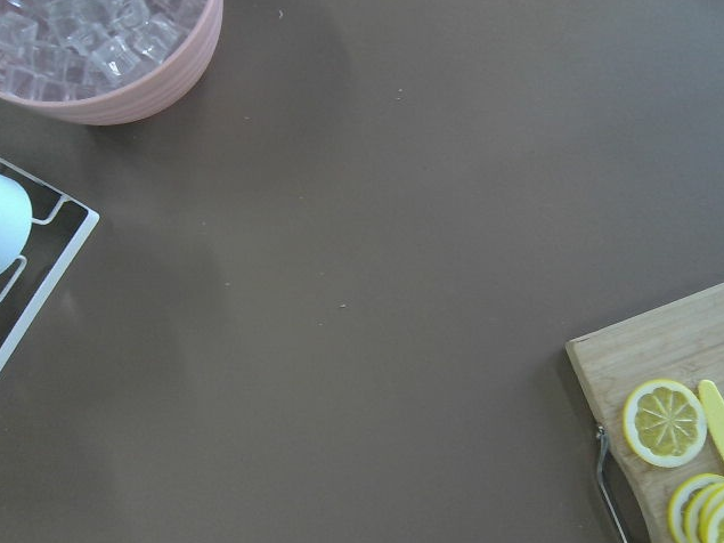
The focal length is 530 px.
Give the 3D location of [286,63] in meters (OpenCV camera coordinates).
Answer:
(-0.063, -0.174, 0.443)

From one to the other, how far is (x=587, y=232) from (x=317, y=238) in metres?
0.211

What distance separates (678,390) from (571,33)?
0.298 meters

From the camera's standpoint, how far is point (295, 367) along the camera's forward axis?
1.303ft

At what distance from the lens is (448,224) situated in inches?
16.42

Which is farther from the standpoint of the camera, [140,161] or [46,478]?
[140,161]

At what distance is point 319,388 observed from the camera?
0.394 metres

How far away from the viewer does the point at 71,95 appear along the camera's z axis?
1.205 ft

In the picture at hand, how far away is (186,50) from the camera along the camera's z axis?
0.347 metres

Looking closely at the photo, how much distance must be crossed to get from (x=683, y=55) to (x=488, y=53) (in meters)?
0.164

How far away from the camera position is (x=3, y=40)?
0.372 meters

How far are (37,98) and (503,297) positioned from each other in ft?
1.184

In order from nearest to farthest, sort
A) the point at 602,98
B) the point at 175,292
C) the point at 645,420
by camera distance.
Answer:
1. the point at 645,420
2. the point at 175,292
3. the point at 602,98

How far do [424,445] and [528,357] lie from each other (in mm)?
101

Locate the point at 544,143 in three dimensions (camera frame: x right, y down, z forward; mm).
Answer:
(147, -104, 429)

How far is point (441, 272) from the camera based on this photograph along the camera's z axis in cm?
41.0

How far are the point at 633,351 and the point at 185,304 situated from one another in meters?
0.333

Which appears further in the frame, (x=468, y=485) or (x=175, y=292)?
(x=175, y=292)

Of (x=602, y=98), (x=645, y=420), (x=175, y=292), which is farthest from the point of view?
(x=602, y=98)

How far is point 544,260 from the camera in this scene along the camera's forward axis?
411 mm

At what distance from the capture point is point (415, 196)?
0.421 m

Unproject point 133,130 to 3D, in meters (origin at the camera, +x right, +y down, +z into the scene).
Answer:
(-0.186, -0.115, 0.434)

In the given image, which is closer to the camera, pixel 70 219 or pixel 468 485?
pixel 468 485
